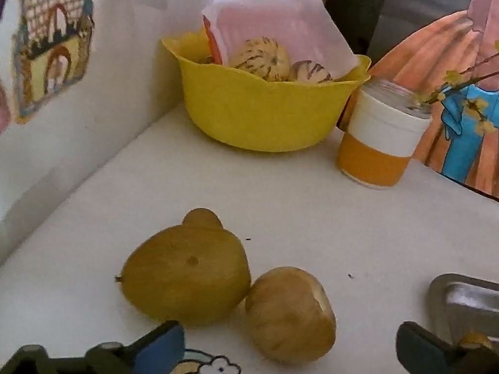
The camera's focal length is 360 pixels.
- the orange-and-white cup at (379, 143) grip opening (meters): 0.076
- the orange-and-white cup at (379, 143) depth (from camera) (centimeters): 35.2
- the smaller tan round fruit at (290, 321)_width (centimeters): 4.5
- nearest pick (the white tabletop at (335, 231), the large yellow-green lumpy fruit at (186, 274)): large yellow-green lumpy fruit
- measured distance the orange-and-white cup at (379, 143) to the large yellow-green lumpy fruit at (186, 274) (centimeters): 26.0
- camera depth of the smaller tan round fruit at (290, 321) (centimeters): 16.9
